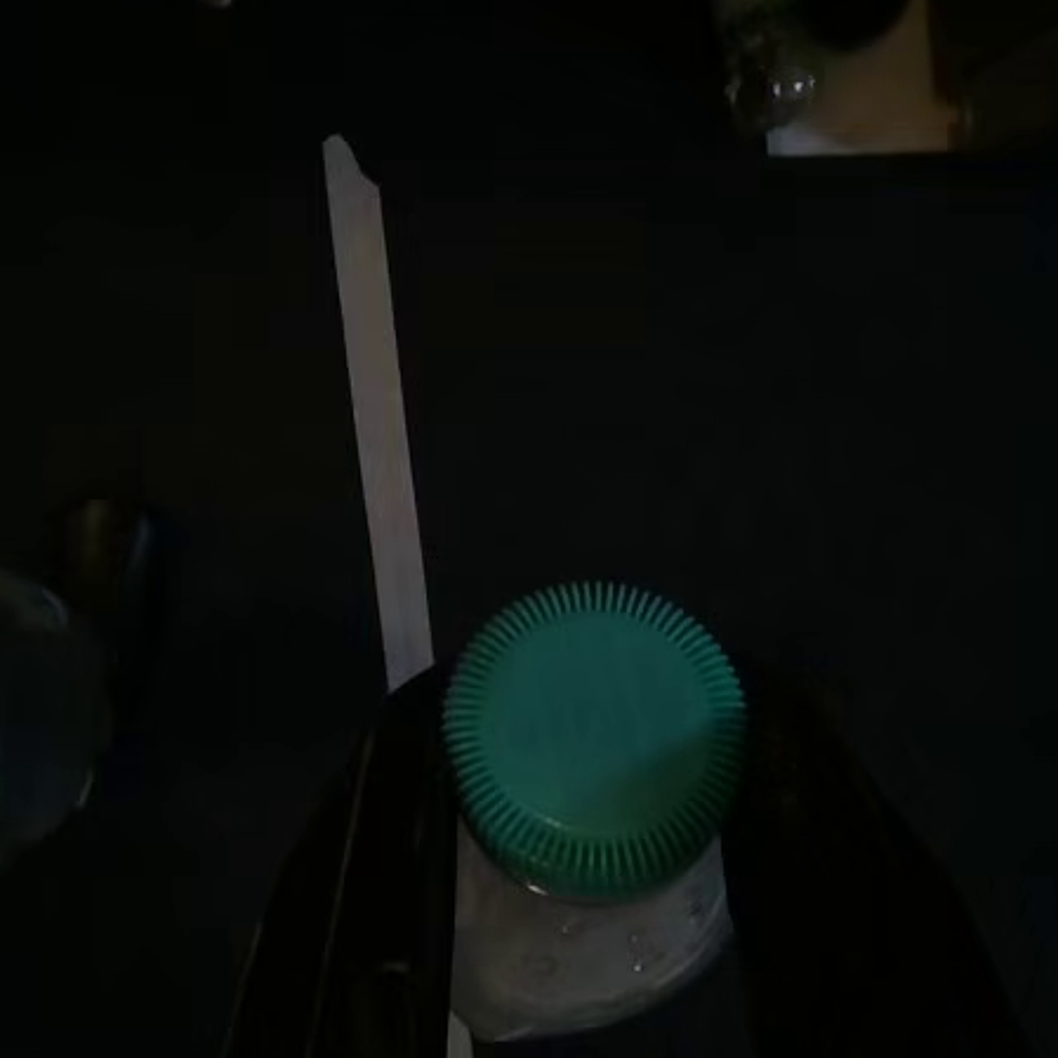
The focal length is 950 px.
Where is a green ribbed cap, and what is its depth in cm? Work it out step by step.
Location: (597, 708)
Edge pixels: (581, 895), (602, 585)
Apparent size = sqrt((602 - 581)**2 + (895 - 585)**2) = 311 px
Actual size ~ 2.8 cm
Depth = focal length * actual size / apparent size = 950 * 2.8 / 311 = 8.6 cm
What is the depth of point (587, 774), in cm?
8.0
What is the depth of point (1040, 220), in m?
0.731
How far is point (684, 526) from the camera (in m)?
0.629
